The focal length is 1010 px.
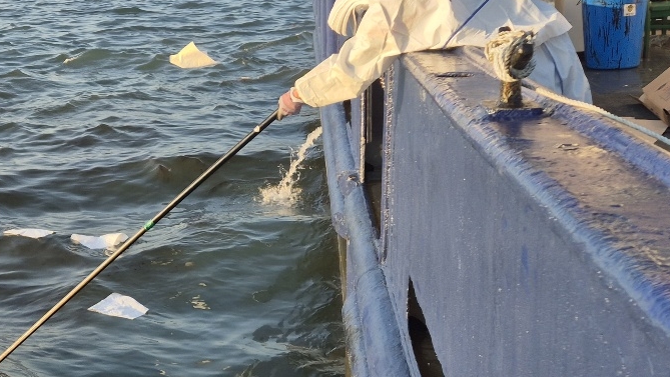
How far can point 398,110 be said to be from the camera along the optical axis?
399cm

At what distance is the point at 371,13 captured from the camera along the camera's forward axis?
389 cm

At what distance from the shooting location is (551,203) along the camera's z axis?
1795 mm

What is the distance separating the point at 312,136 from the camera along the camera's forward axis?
10.3m

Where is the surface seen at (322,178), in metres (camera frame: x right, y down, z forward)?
(-0.13, -0.09, 9.54)

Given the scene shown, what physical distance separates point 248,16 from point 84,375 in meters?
23.3

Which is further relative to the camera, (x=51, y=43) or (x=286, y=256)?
(x=51, y=43)

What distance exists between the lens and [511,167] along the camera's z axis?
2.08 meters

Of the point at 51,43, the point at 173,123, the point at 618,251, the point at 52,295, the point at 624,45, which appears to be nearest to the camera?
the point at 618,251

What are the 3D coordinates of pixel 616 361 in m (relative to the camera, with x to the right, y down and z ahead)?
(0.38, 0.24, 1.49)

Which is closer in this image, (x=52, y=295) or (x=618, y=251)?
(x=618, y=251)

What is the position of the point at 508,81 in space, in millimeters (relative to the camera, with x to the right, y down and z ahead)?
(408, -259, 2575)

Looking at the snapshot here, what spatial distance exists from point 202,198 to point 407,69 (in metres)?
5.50

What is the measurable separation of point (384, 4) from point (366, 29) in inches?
5.6

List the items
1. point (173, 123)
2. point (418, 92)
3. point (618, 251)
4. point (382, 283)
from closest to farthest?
point (618, 251) → point (418, 92) → point (382, 283) → point (173, 123)

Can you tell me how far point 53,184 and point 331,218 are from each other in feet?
9.96

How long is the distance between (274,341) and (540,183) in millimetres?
4242

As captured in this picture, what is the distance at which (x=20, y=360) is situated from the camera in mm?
5429

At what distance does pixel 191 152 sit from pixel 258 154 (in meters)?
0.70

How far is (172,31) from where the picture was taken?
23.2 metres

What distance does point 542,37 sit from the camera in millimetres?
4049

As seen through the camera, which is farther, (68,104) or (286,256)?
(68,104)

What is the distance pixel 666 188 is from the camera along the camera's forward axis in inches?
71.5
